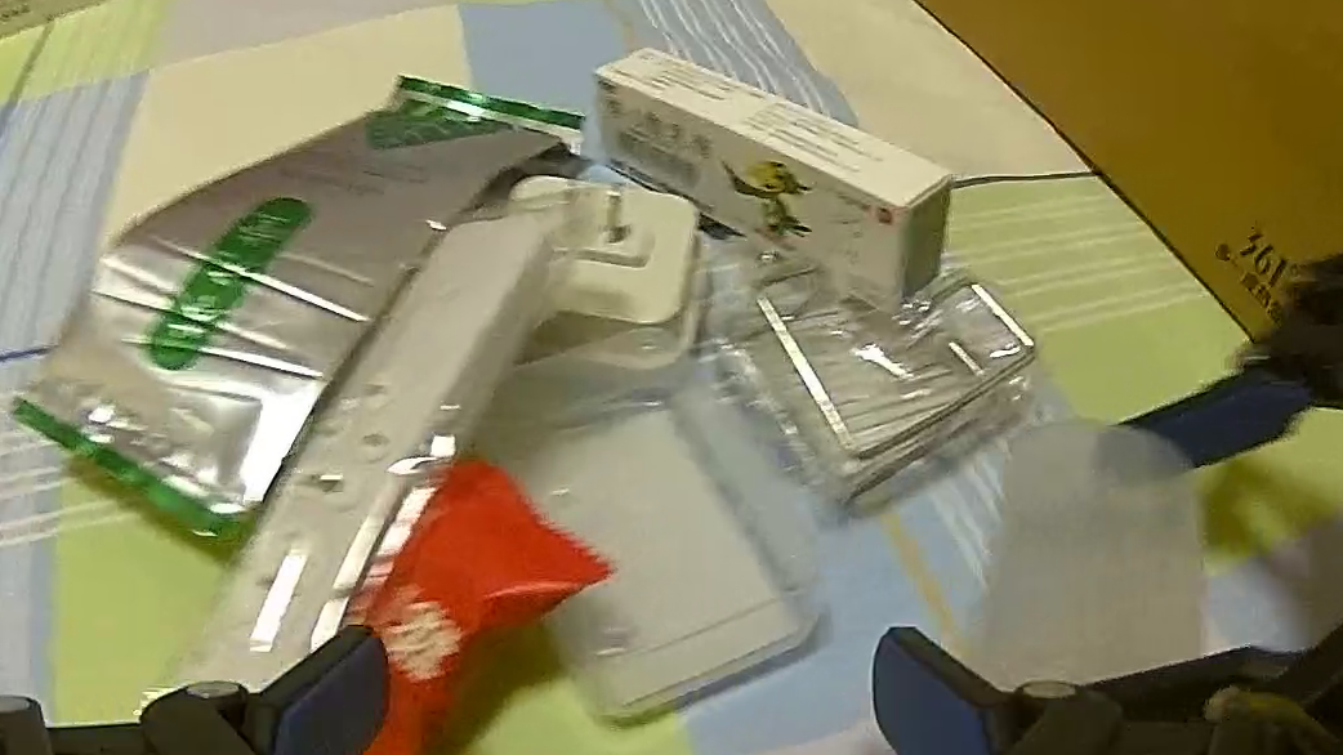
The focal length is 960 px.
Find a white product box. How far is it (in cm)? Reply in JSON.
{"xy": [763, 165], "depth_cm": 27.2}
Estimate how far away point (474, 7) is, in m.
0.41
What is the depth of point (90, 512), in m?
0.23
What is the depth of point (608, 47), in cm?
38.7
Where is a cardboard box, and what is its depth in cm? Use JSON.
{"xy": [1293, 77], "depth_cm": 24.2}
